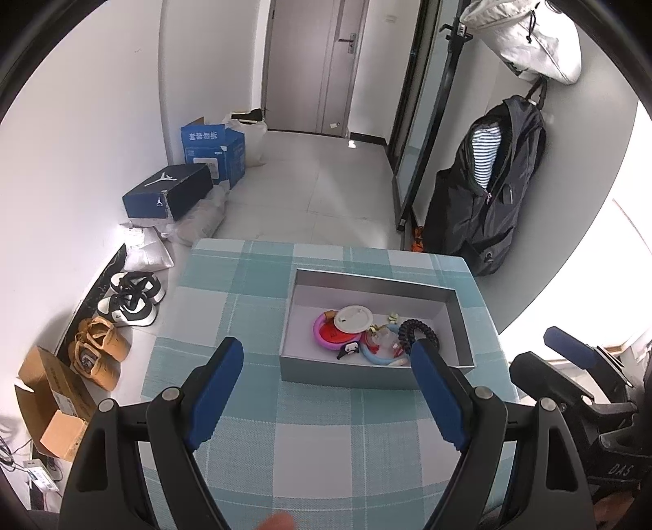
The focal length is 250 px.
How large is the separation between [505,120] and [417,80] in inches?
54.67

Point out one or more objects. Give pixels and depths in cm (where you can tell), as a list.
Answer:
- grey open box (375, 373): 20.2 cm
- white disc (353, 318): 26.8 cm
- pink ring (322, 332)

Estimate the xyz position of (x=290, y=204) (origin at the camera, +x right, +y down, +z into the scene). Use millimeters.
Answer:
(-175, -366, 1214)

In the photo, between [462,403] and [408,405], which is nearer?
[462,403]

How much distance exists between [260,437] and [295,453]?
3.5 cm

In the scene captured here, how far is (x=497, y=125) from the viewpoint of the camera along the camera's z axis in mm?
336

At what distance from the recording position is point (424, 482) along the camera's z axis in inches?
6.70

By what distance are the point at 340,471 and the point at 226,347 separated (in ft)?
0.579

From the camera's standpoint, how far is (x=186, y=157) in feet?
3.591

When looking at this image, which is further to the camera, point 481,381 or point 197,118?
point 197,118

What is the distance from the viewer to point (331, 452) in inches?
7.50

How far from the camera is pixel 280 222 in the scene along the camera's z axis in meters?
1.107

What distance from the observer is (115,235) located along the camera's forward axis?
2.410ft

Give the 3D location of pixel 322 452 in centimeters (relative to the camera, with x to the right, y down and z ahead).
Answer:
(-0.3, 15.9, 19.0)

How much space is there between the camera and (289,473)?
0.563ft

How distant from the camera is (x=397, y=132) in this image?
1.764 m

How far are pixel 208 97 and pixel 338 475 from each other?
1783mm

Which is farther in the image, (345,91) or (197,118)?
(345,91)
